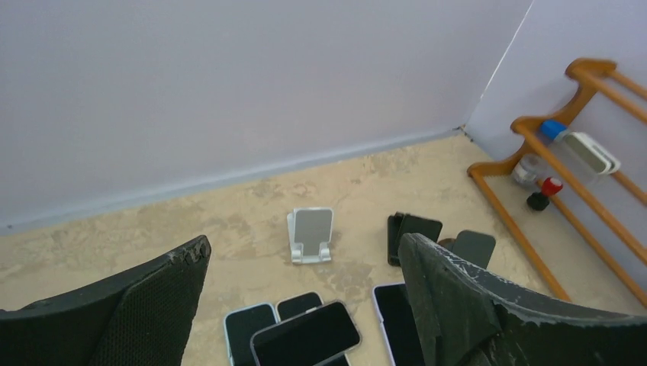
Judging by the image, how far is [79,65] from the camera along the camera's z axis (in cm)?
42.8

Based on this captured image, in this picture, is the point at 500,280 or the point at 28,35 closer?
the point at 500,280

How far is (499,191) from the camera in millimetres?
777

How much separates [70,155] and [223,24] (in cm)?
31.4

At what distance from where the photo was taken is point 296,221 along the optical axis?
0.529 m

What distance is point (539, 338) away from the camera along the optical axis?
0.061m

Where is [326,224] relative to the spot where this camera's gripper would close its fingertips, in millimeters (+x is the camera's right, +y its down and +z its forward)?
(5, 39, 397)

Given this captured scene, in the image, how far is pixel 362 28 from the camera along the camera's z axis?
586 mm

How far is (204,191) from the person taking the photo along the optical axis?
2.112 feet

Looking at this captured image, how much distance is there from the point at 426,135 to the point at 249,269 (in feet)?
2.003

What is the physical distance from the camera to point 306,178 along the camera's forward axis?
714 mm

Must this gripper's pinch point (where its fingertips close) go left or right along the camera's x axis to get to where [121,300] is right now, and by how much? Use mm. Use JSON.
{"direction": "left", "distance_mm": 46}

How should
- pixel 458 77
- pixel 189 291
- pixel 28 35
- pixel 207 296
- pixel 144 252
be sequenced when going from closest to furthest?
pixel 189 291 → pixel 28 35 → pixel 207 296 → pixel 144 252 → pixel 458 77

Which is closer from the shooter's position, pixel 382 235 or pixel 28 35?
pixel 28 35

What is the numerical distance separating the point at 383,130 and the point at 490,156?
0.328m

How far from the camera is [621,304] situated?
0.606m

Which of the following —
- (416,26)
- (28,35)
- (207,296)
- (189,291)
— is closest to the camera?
(189,291)

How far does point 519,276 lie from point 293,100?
21.69 inches

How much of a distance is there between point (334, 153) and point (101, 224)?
0.484 m

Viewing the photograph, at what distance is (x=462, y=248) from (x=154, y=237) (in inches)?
20.91

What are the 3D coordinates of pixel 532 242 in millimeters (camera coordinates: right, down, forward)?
(427, 117, 682)

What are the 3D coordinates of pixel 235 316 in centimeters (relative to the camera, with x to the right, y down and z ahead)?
(-13.6, 19.0, 47.6)

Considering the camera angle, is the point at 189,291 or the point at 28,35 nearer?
the point at 189,291

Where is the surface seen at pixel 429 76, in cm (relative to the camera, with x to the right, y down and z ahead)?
(23.4, -25.5, 76.0)

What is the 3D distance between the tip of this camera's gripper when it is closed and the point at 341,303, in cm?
39.2

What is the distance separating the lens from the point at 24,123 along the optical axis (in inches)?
17.58

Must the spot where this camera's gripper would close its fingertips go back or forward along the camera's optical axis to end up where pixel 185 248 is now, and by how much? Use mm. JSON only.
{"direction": "back", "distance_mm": 24}
